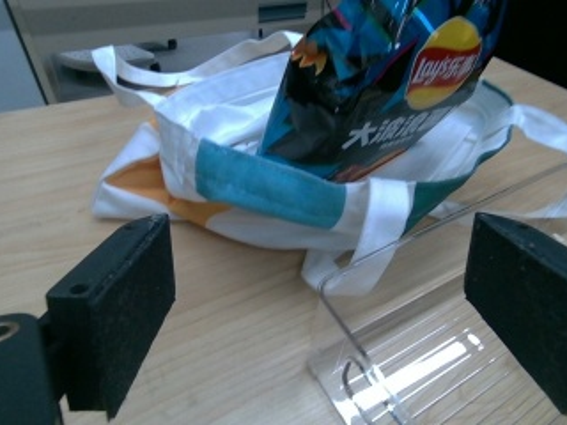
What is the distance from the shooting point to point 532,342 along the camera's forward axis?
77 mm

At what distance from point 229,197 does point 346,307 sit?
0.383 ft

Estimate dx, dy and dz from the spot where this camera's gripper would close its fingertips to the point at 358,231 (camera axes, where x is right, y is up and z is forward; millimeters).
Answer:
(38, -4, 128)

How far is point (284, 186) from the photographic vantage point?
0.735 ft

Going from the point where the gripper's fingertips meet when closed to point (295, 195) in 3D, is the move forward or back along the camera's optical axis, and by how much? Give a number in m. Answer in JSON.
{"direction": "forward", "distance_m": 0.111}

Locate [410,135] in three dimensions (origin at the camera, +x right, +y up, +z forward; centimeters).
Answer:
(9.3, 5.7, 28.3)

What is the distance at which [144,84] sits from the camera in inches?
18.19

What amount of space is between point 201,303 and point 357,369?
12.8 centimetres

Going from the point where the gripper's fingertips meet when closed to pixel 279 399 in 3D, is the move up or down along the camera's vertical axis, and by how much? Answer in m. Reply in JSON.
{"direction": "down", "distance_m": 0.102}

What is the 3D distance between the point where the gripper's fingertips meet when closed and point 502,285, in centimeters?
5.0

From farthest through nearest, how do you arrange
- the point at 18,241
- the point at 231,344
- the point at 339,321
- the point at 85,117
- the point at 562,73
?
the point at 562,73 > the point at 85,117 > the point at 18,241 > the point at 231,344 > the point at 339,321

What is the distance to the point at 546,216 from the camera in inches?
13.10

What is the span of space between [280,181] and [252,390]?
12.5 cm

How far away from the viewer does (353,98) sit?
0.714 ft

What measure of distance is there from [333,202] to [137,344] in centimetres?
16.1

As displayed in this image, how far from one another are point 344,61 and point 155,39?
133.7 centimetres

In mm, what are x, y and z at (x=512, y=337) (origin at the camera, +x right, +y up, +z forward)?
(49, -27, 82)

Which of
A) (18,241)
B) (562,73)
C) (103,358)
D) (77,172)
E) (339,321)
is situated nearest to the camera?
(103,358)

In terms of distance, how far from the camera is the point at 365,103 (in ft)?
0.73

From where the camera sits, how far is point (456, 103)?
0.27m

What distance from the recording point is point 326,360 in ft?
0.69

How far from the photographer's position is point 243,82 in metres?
0.39

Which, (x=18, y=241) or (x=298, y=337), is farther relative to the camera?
(x=18, y=241)

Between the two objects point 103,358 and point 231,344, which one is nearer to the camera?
point 103,358

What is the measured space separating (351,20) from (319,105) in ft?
0.16

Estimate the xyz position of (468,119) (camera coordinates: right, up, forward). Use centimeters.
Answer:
(16.5, 8.3, 34.3)
